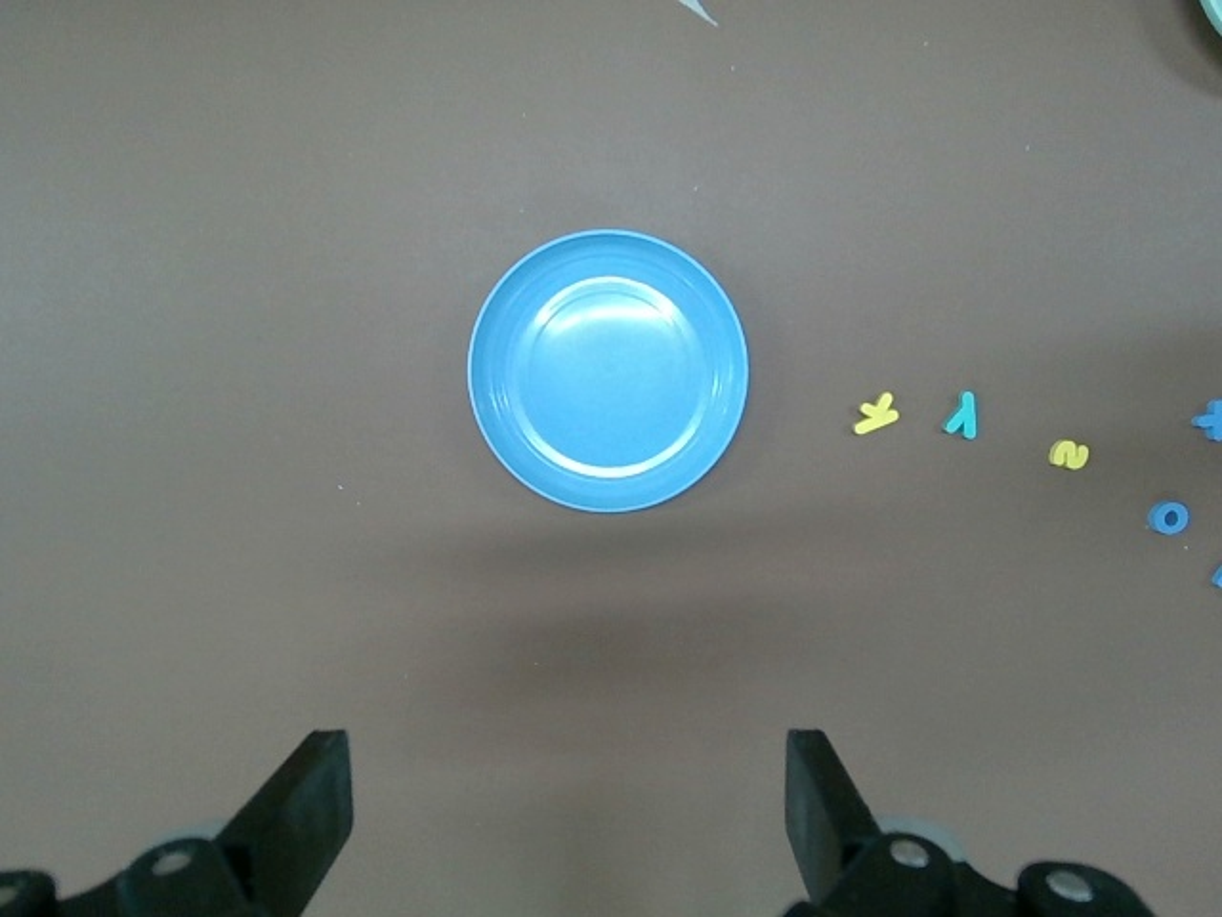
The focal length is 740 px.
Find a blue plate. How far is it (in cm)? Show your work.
Location: (608, 348)
Edges: (468, 371), (747, 371)
Size in the image = 747 - 468 = 279 px
Real size ≈ 19.6 cm
Distance from the camera = focal length * real size / size in the image = 740 * 19.6 / 279 = 52.0 cm
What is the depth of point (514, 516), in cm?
56.0
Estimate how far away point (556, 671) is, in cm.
57.7
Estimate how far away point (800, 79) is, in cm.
51.4
